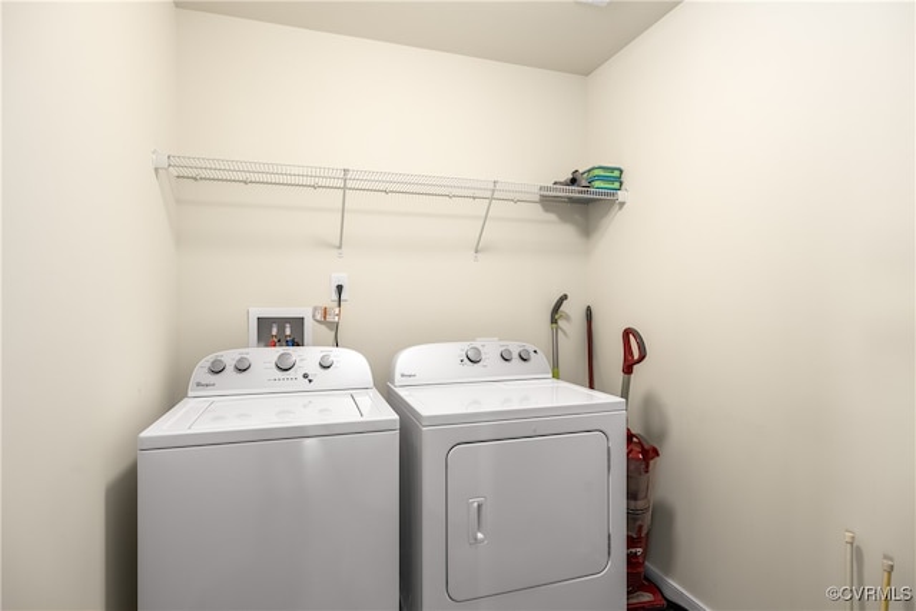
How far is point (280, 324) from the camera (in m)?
2.109
